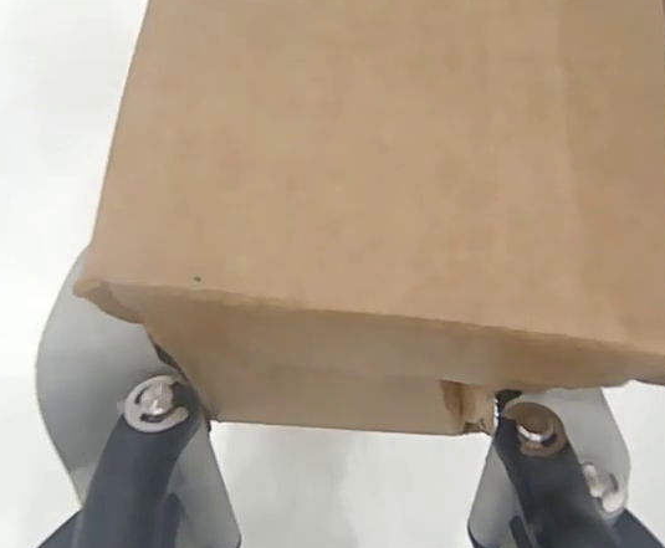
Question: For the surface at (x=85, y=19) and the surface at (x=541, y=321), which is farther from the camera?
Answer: The surface at (x=85, y=19)

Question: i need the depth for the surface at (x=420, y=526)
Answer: 19.1 cm

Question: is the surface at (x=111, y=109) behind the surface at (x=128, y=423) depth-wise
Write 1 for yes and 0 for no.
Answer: 1

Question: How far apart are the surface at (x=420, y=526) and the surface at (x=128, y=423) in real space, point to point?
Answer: 13.4 cm

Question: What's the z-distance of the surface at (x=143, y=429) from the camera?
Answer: 8.6 cm

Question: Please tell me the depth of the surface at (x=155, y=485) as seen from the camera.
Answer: 7.9 cm

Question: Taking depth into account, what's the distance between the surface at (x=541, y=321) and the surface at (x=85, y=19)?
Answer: 27.2 cm

